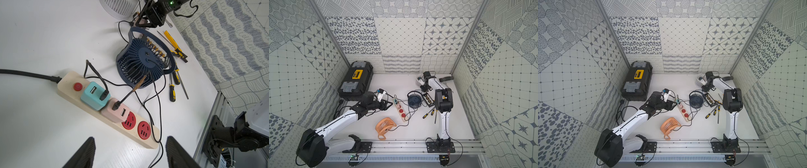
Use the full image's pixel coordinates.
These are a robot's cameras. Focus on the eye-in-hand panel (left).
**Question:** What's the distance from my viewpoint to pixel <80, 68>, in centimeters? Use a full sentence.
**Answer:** Relative to the camera, pixel <80, 68> sits at a depth of 25.8 cm.

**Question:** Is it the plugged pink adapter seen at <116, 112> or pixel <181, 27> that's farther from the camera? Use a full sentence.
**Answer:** Between the plugged pink adapter seen at <116, 112> and pixel <181, 27>, the object deeper in the scene is pixel <181, 27>.

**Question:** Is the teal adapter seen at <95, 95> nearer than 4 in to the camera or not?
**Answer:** no

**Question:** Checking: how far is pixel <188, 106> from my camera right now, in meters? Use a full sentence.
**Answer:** Pixel <188, 106> appears at a camera distance of 0.437 m.

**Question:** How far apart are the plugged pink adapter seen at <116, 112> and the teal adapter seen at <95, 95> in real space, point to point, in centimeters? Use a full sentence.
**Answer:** The estimated distance from the teal adapter seen at <95, 95> to the plugged pink adapter seen at <116, 112> is 4.5 cm.

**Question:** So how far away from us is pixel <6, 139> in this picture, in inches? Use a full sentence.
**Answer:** Pixel <6, 139> sits 6.3 in from the camera.

